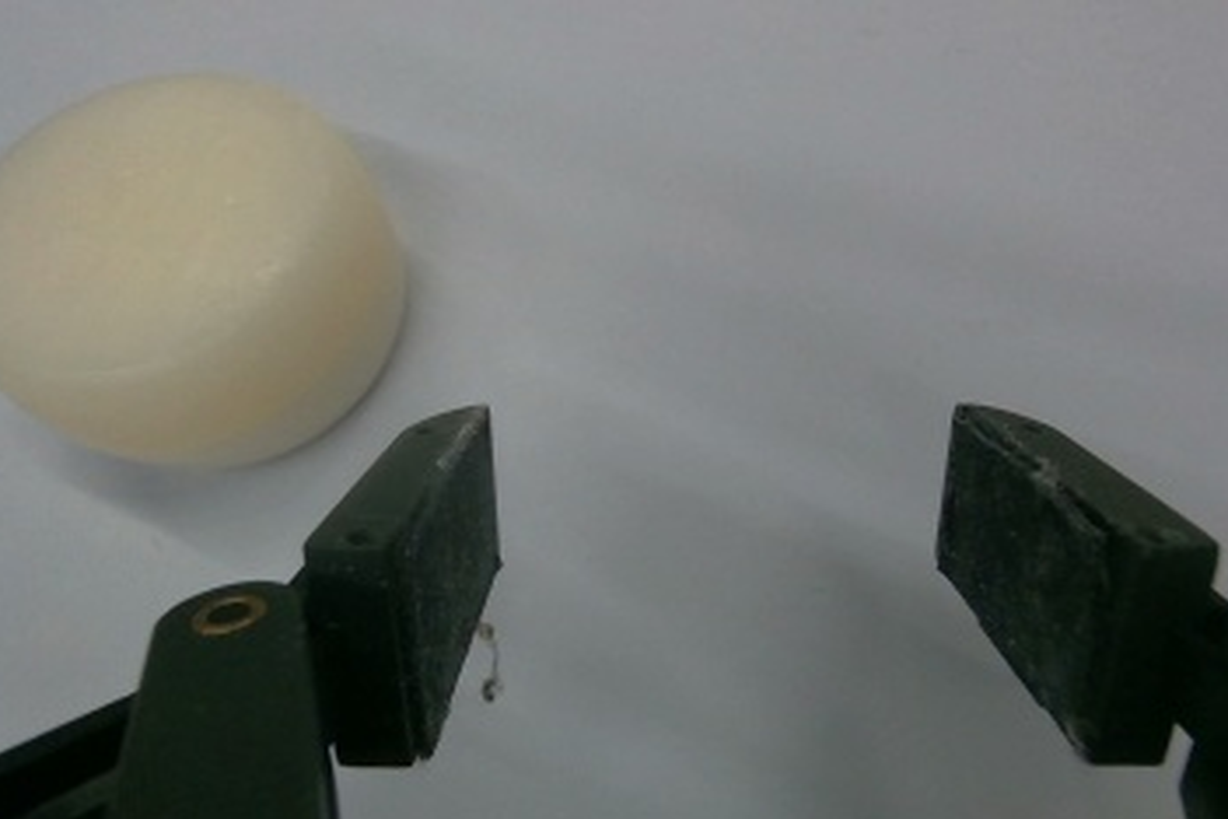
**Planning a pinch grasp on the soap bar: how wide is it? Roughly is fine. Don't use digits.**
Sixty-seven millimetres.

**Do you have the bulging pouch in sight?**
Nope.

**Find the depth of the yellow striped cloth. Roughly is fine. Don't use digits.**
Not in view.

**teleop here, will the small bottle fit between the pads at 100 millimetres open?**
Not in frame.

